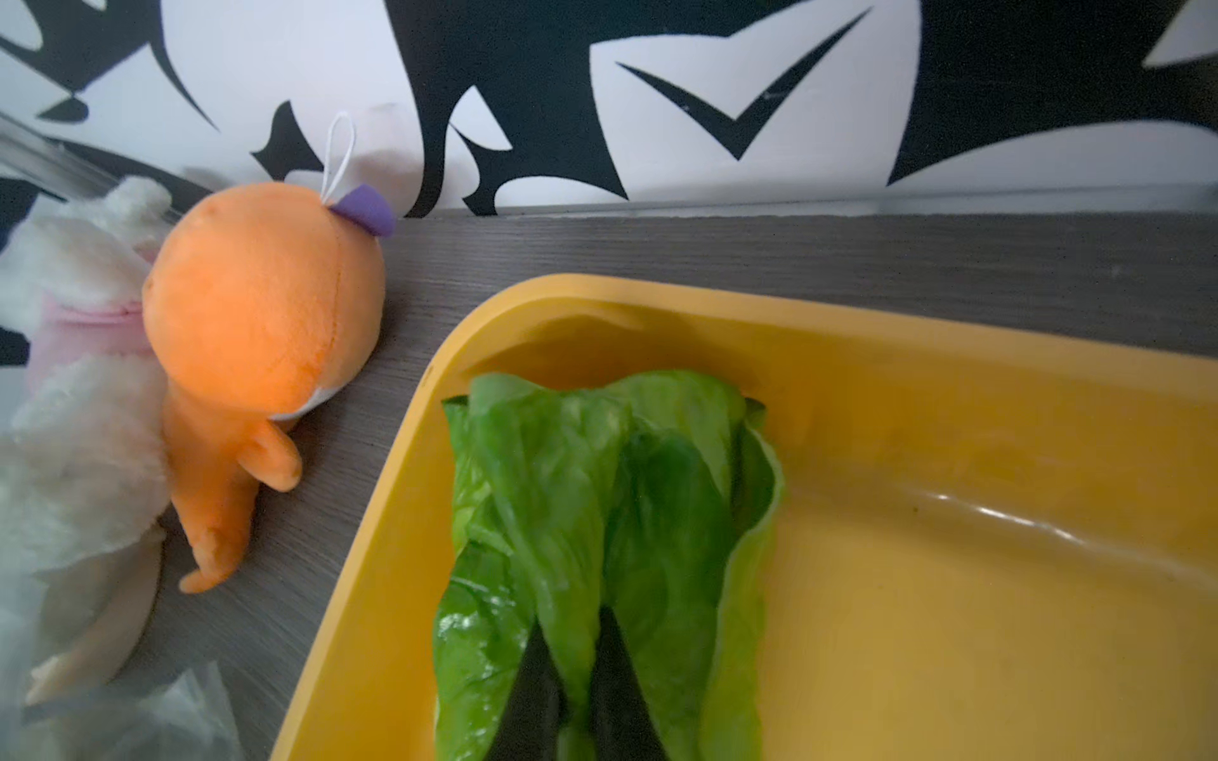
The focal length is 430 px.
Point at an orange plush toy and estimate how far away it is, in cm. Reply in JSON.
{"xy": [264, 289], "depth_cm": 18.4}
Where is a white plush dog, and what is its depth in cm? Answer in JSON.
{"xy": [82, 450], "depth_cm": 18.3}
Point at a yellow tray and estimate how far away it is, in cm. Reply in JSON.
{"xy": [991, 582], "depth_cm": 11.9}
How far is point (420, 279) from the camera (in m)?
0.268
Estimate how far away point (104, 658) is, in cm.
27.6
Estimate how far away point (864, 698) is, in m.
0.126
